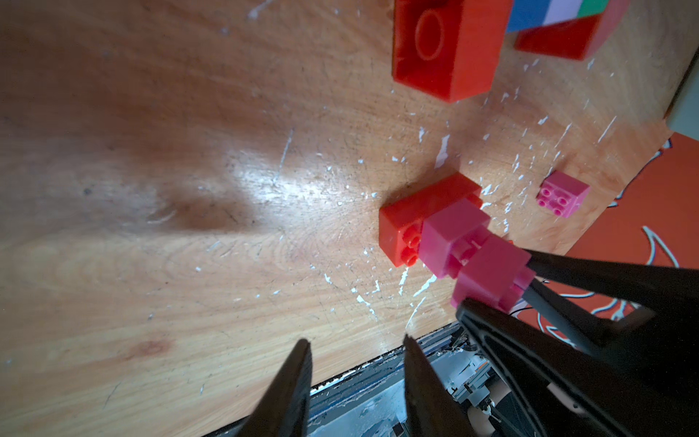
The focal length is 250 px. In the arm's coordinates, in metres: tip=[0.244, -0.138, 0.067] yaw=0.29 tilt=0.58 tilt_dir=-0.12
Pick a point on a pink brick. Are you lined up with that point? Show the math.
Pink brick: at (561, 196)
Where the gripper would land: (303, 257)
Offset right in the image ≈ 0.245 m
Offset up in the image ≈ -0.040 m (measured parallel to the ground, though from here the point appears above the landing spot)
Image right, in the arm's axes = (cos(yaw), sin(yaw)) = (cos(0.29), sin(0.29)) = (0.958, 0.286)
Image up, in the arm's axes = (-sin(yaw), cos(yaw)) = (-0.286, 0.958)
Move = offset right × image right + offset up × image up = 0.245 × (0.958, 0.286) + (-0.040) × (-0.286, 0.958) = (0.246, 0.032) m
Target = tip + move = (0.244, -0.138) + (0.246, 0.032) = (0.490, -0.106) m
Length of the move = √(0.246² + 0.032²) = 0.248 m
Lined up (within 0.02 m)? 0.248 ≥ 0.02, so no
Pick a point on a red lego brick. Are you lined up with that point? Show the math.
Red lego brick: at (447, 35)
Where the gripper would land: (303, 257)
Offset right in the image ≈ 0.047 m
Offset up in the image ≈ 0.091 m
Image right, in the arm's axes = (cos(yaw), sin(yaw)) = (cos(0.29), sin(0.29)) = (0.958, 0.286)
Image up, in the arm's axes = (-sin(yaw), cos(yaw)) = (-0.286, 0.958)
Move = offset right × image right + offset up × image up = 0.047 × (0.958, 0.286) + 0.091 × (-0.286, 0.958) = (0.019, 0.101) m
Target = tip + move = (0.244, -0.138) + (0.019, 0.101) = (0.263, -0.037) m
Length of the move = √(0.019² + 0.101²) = 0.103 m
Lined up (within 0.02 m)? 0.103 ≥ 0.02, so no
